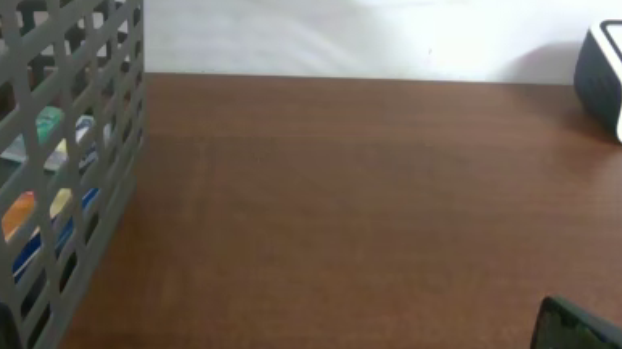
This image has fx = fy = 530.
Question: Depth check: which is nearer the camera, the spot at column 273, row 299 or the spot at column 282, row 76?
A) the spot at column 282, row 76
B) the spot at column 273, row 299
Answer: B

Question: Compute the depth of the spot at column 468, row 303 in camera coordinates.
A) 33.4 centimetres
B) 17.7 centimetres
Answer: A

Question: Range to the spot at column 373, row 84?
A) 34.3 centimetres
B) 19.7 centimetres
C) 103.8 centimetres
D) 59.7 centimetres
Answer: D

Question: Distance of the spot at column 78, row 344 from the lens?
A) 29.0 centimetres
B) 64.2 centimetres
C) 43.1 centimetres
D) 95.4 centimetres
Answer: A

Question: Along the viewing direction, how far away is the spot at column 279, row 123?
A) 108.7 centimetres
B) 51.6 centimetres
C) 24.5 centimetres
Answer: B

